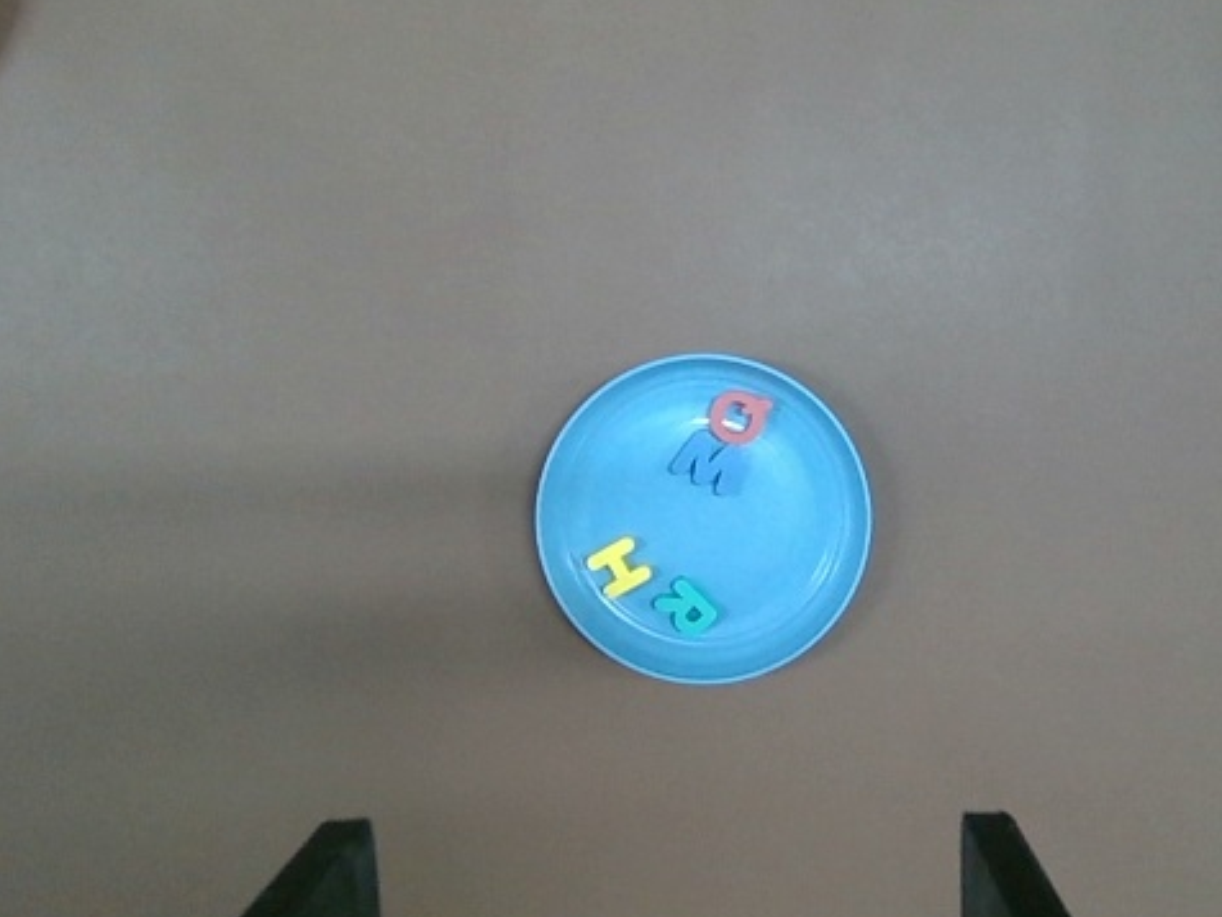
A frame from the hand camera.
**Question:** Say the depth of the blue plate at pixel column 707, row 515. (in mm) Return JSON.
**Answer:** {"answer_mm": 607}

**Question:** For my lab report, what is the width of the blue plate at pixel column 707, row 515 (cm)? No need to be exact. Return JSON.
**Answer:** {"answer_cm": 20}

